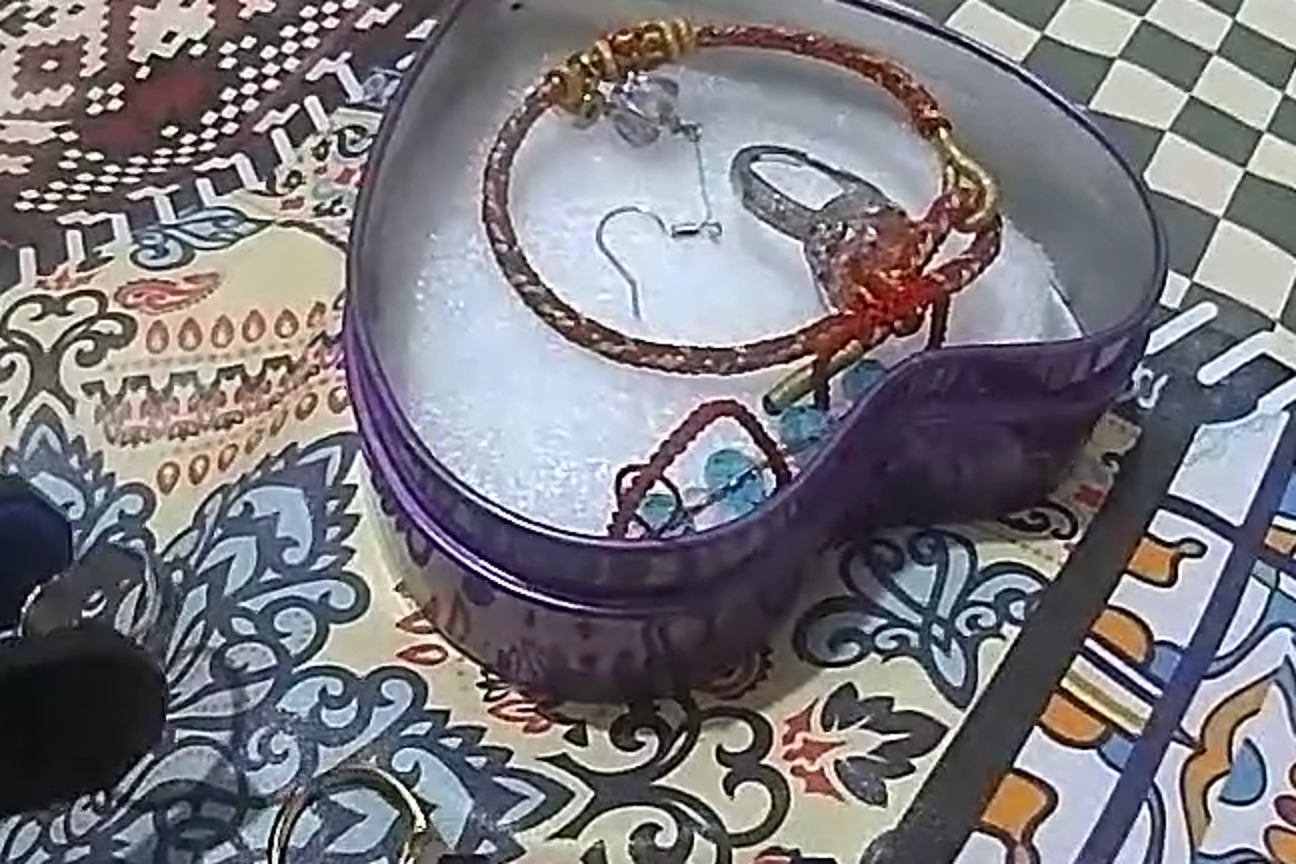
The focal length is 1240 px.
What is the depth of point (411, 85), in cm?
14.5
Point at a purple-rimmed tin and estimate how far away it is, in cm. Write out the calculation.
Position in the image: (963, 435)
Endpoints: (351, 245), (1074, 452)
Size in the image = √((1074 - 351)² + (452 - 245)²) = 752 px
Actual size ≈ 9.1 cm
Distance = focal length × actual size / size in the image = 1240 × 9.1 / 752 = 15.0 cm
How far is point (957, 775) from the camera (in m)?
0.133
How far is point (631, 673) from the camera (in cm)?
13.7
